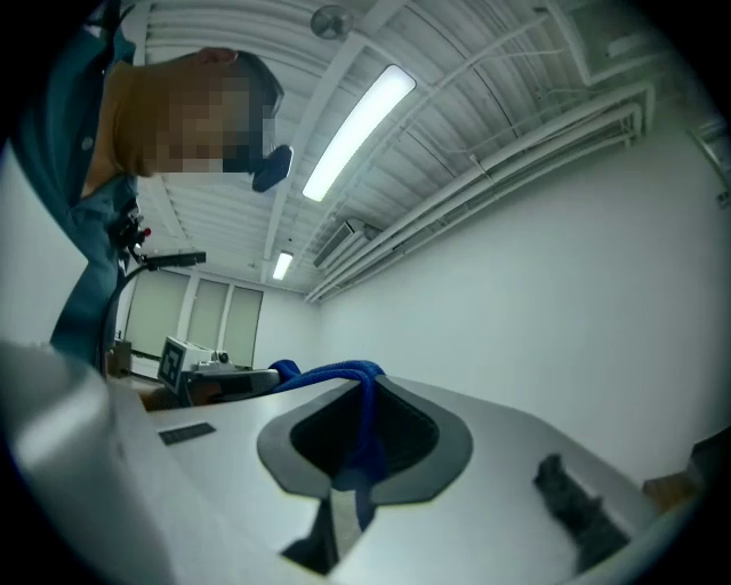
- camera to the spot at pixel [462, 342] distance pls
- around 146 centimeters
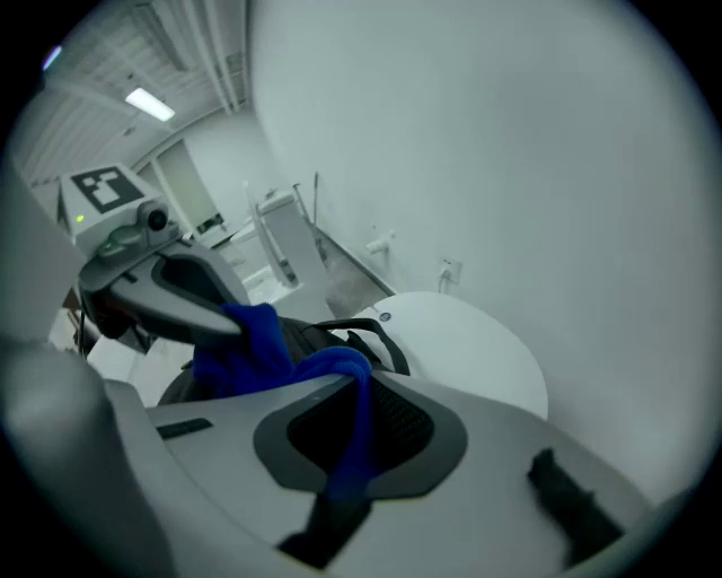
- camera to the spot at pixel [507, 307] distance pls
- around 35 centimeters
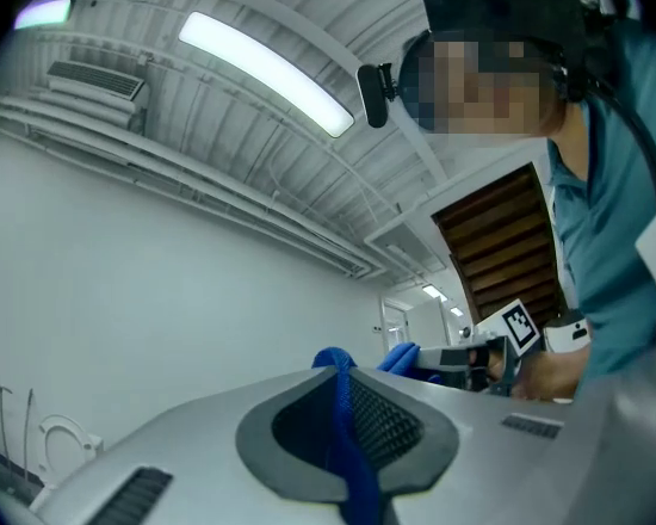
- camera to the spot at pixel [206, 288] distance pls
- around 137 centimeters
